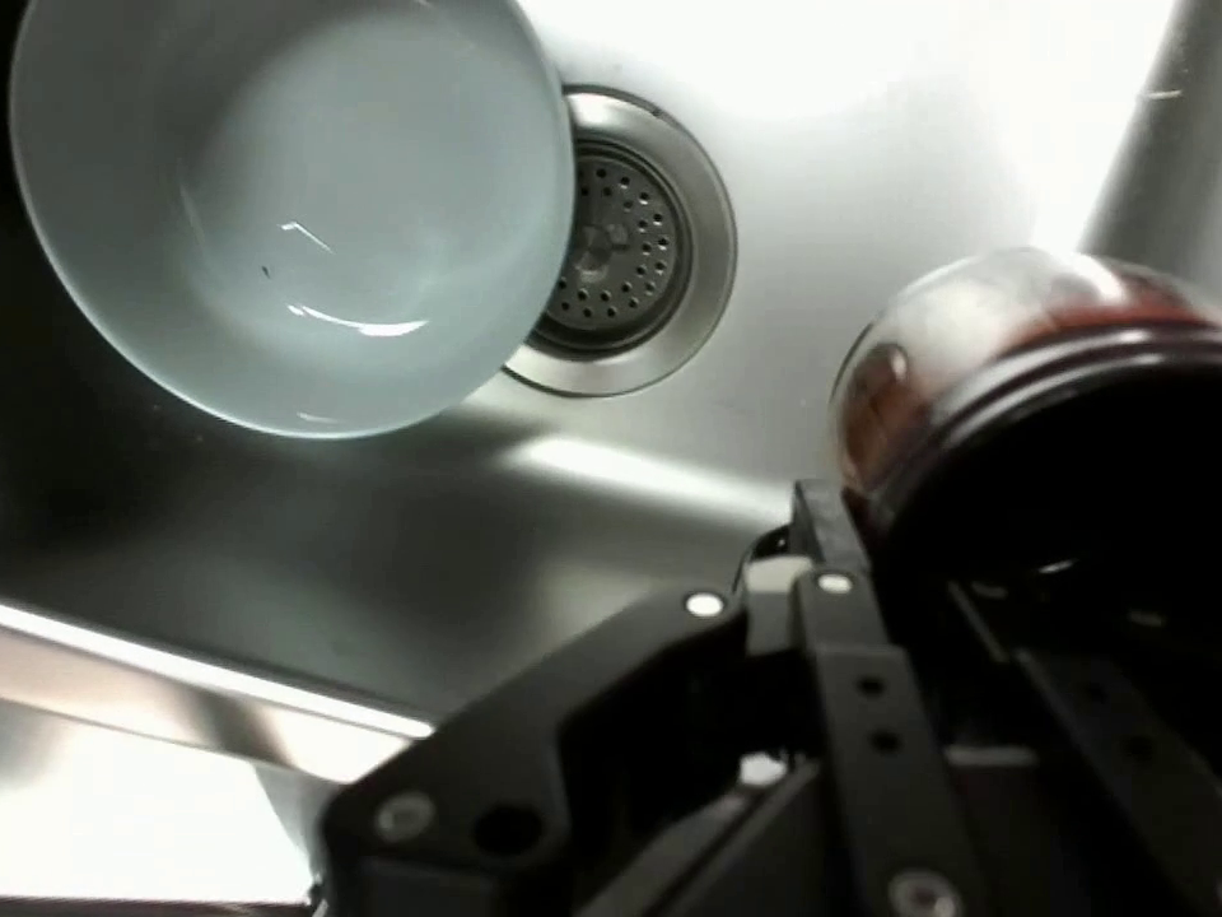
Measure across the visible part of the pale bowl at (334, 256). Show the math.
Real span ≈ 18.1 cm
Edge pixels: (29, 219), (572, 219)
Span in pixels = 572 - 29 = 543 px
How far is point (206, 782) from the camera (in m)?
0.31
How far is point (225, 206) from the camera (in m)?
0.37
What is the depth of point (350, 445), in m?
0.40
